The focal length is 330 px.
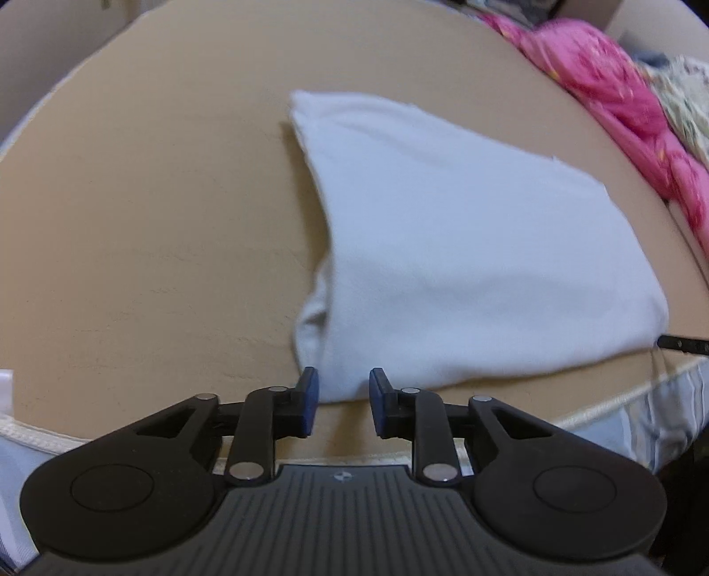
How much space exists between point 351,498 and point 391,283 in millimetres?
140

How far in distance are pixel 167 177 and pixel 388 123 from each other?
0.18 m

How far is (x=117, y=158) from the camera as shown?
0.701 ft

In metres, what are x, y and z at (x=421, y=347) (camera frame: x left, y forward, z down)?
(-0.042, 0.182, 0.030)

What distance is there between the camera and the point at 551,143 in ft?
1.47

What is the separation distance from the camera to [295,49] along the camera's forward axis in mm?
368

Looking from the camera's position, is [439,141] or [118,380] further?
[439,141]

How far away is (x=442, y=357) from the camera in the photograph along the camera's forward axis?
7.16 inches

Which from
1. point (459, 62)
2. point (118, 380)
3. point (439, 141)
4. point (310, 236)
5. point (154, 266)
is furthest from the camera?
point (459, 62)

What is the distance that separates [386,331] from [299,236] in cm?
9.0

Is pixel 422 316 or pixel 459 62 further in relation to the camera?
pixel 459 62

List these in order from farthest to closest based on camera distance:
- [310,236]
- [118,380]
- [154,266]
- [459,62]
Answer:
[459,62] > [310,236] > [154,266] > [118,380]

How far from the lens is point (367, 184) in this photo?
8.32 inches

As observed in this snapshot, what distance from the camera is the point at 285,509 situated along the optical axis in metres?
0.05

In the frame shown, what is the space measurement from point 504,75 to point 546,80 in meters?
0.38

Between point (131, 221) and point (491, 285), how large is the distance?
0.828 feet

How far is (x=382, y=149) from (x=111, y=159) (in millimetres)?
226

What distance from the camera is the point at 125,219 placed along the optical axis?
19.3cm

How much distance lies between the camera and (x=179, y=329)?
173mm

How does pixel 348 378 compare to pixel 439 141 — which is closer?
pixel 348 378

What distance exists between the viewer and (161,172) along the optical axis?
0.22m

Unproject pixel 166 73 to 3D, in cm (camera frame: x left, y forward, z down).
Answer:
(21.3, 28.5, -26.1)

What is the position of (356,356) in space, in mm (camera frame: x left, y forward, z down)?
(-5, 167, 32)
